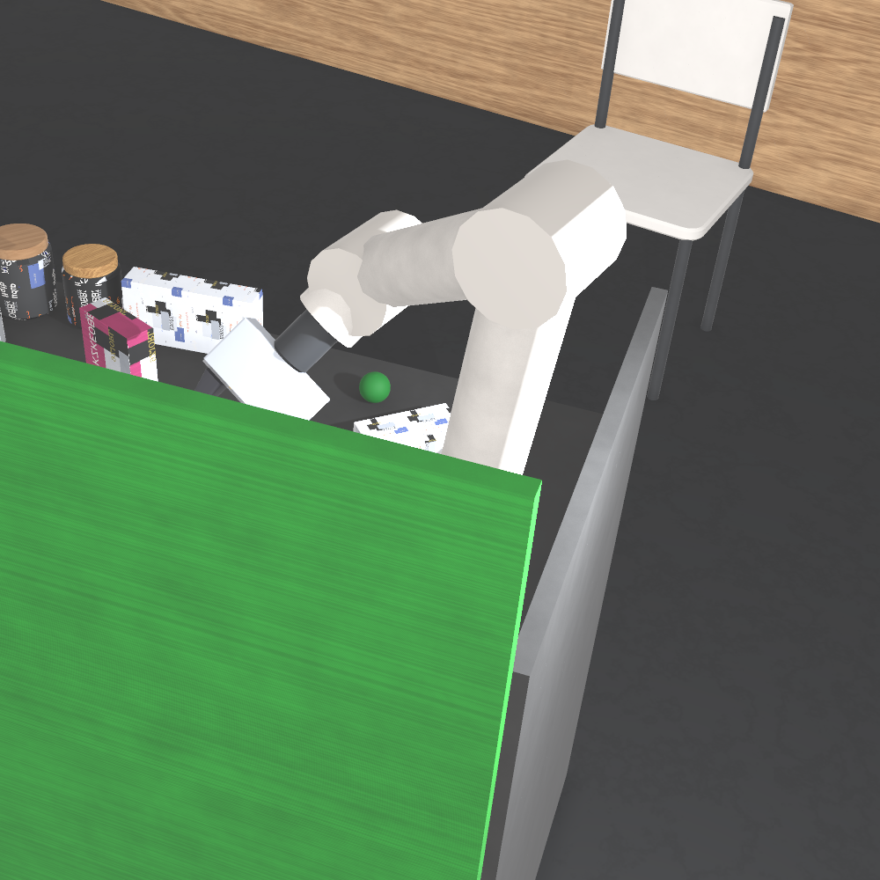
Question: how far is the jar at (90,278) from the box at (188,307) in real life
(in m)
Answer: about 0.14 meters

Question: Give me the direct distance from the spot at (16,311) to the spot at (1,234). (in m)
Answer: about 0.10 meters

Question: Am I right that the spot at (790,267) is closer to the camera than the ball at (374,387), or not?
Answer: no

